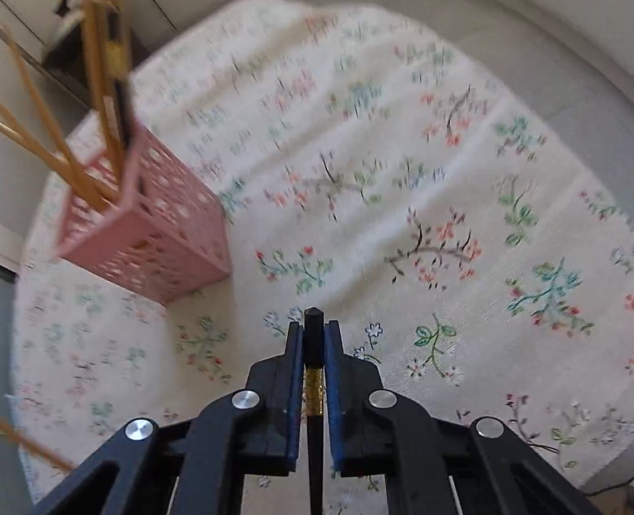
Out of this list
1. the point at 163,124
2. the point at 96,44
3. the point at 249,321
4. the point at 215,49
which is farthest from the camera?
the point at 215,49

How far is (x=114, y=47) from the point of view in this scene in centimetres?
13.2

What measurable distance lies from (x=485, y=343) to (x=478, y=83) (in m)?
0.196

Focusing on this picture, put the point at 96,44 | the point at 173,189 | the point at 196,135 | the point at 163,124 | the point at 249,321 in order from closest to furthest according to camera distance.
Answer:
the point at 96,44 → the point at 173,189 → the point at 249,321 → the point at 196,135 → the point at 163,124

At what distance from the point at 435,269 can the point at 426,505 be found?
155 millimetres

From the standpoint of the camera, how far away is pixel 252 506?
0.546 feet

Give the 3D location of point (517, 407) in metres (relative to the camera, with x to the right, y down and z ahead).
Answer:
(0.104, 0.078, 0.143)

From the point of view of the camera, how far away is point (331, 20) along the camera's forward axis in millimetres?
326

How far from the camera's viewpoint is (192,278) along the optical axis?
0.735 feet

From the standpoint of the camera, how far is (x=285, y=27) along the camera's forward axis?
1.079 ft

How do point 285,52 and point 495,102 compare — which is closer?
point 495,102

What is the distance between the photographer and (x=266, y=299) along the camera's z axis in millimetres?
217

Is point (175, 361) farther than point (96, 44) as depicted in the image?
Yes

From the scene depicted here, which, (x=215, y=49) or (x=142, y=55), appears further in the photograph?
(x=142, y=55)

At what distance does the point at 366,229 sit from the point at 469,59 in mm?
190

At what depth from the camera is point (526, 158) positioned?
0.189 m

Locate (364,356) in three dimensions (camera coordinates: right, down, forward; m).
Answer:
(0.026, 0.055, 0.183)

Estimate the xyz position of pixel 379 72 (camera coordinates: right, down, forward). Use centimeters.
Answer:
(5.4, -15.9, 26.2)

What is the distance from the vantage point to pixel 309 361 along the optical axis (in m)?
0.114

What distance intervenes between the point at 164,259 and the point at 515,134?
0.808 ft

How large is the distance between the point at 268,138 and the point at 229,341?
165 millimetres

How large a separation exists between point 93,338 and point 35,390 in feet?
0.454

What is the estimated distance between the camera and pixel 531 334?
155 millimetres
